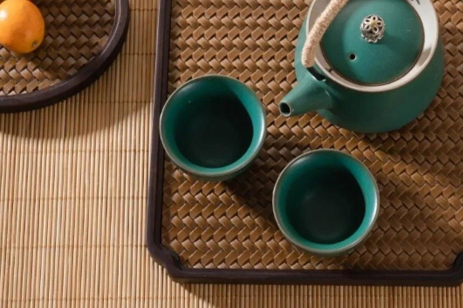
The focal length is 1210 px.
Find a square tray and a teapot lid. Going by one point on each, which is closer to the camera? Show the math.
Square tray: pixel (397, 160), depth ≈ 79.5 cm
Teapot lid: pixel (376, 33), depth ≈ 72.2 cm
Compare the depths: 72.2 < 79.5
Closer: teapot lid
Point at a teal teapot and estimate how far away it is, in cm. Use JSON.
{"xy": [369, 48], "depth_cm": 72.4}
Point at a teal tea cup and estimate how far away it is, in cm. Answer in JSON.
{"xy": [212, 127], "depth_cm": 77.7}
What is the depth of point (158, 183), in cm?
78.4
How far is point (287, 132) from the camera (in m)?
0.795
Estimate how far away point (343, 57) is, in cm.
72.8
